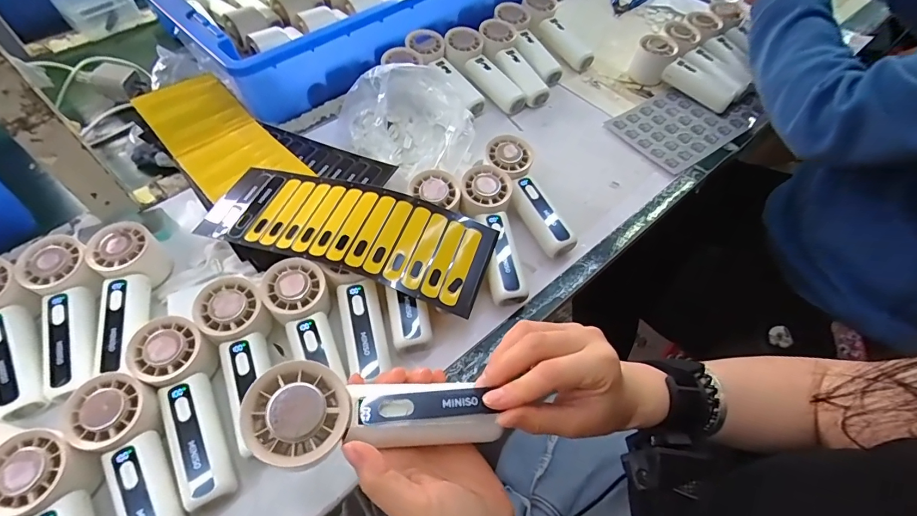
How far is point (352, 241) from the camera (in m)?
0.436
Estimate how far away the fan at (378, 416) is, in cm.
26.2
